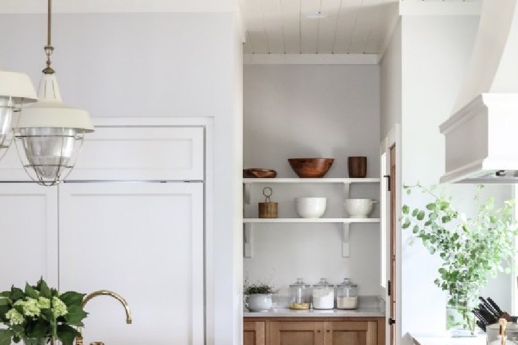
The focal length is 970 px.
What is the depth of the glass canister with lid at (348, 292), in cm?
750.8
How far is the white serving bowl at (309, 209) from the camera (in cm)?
744.5
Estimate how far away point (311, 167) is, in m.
7.43
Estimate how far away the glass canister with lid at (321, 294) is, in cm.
746.1
